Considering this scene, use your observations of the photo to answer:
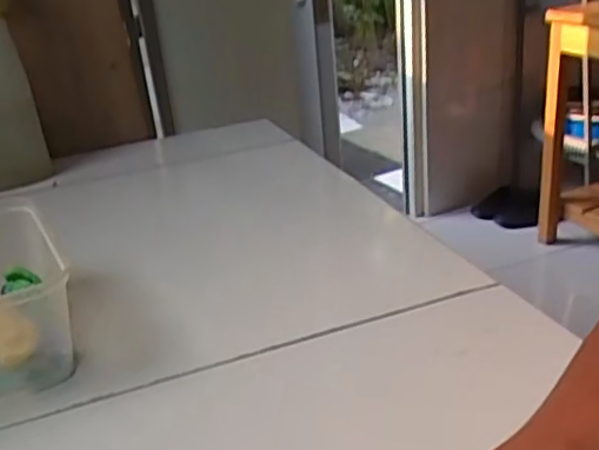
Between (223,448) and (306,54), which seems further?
(306,54)

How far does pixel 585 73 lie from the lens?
192.0 centimetres

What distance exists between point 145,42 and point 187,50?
144 millimetres

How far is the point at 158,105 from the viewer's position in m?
1.529

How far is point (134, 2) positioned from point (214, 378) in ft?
3.778

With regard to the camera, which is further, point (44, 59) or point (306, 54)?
point (306, 54)

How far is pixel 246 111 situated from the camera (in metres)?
1.344

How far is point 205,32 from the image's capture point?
1.253 meters

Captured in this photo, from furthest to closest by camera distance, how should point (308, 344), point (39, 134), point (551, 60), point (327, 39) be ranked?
1. point (551, 60)
2. point (327, 39)
3. point (39, 134)
4. point (308, 344)

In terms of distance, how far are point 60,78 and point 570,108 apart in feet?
5.251

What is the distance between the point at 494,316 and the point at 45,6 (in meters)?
0.573

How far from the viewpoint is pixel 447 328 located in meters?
0.430

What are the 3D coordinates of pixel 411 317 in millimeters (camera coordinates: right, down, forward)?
(72, 60, 446)

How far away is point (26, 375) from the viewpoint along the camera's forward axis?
15.91 inches

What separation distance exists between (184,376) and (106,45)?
1.618 feet

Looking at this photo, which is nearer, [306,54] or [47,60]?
[47,60]

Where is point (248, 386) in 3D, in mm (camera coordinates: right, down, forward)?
(-30, 97, 408)

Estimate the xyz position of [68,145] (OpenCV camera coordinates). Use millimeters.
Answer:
(-286, -98, 855)

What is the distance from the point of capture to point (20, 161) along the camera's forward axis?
0.718 meters

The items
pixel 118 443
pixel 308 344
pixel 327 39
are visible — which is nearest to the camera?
pixel 118 443

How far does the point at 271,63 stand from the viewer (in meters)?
1.154

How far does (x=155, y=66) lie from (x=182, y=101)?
3.53 inches

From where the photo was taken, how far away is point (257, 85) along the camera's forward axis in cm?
124.7
